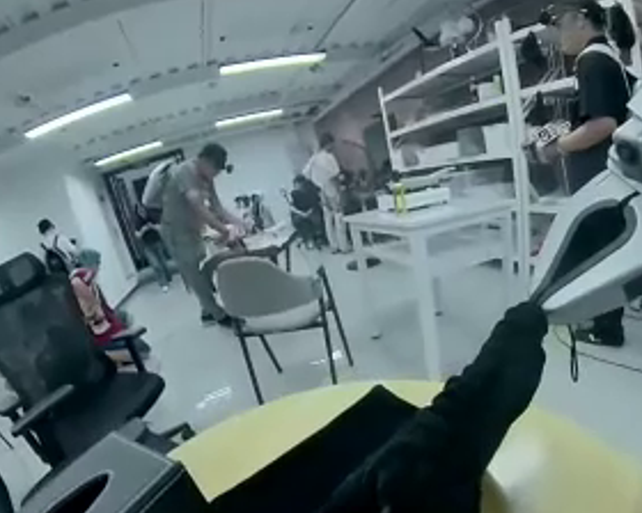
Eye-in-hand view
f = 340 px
(1) From the camera's point of view, is point (260,131) or point (241,333) farther away?
Solution: point (260,131)
(2) Do you think point (276,99) or point (177,317) is closer to the camera?
Solution: point (177,317)
(3) Please tell me the depth of point (262,127) as seen from the camera.
Solution: 5.81 m
(4) How do point (278,124) and point (276,374) compare, which is closer to the camera?
Solution: point (276,374)
(5) Using depth, how far is point (276,99) from point (177,317)?
Solution: 3.78 m
(6) distance point (262,127) and point (276,374)
Solution: 4.79 m
